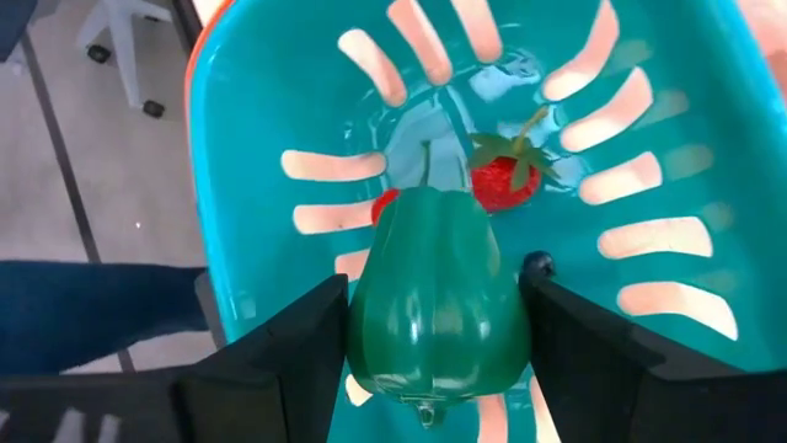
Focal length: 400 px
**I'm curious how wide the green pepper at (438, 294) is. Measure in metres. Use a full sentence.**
Width-wise, the green pepper at (438, 294) comes in at 0.041 metres.

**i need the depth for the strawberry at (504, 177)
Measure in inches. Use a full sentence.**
The strawberry at (504, 177) sits 6.8 inches from the camera.

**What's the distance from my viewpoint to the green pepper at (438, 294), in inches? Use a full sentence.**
From where the picture was taken, the green pepper at (438, 294) is about 3.4 inches away.

